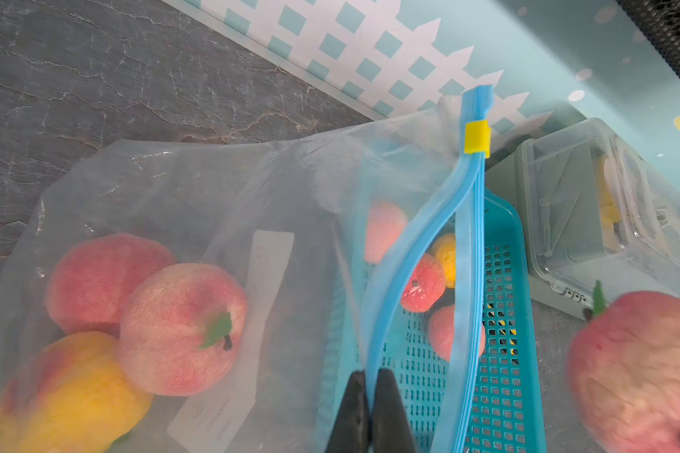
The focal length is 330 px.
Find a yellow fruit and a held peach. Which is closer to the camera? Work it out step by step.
Yellow fruit: pixel (63, 404), depth ~ 21.4 cm
Held peach: pixel (654, 378), depth ~ 13.2 cm
Compare the depths: 13.2 < 21.4
Closer to the camera: held peach
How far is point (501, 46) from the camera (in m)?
0.44
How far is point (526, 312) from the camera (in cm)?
42.3
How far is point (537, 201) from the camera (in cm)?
48.6
